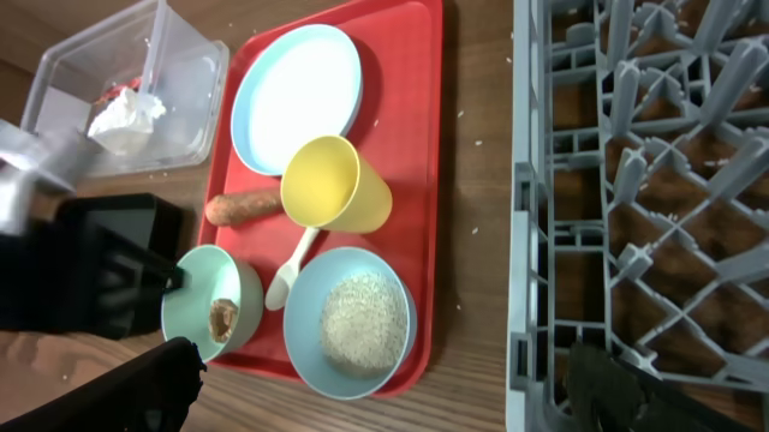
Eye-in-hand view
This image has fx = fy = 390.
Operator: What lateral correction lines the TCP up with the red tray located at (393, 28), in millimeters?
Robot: right 11
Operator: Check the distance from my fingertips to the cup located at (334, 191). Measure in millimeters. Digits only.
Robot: 272
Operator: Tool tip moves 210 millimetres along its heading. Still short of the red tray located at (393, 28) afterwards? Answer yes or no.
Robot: Yes
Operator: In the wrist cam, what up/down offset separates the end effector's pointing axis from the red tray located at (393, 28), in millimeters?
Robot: up 81
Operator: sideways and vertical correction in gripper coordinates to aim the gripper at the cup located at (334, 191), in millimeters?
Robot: left 44, down 57
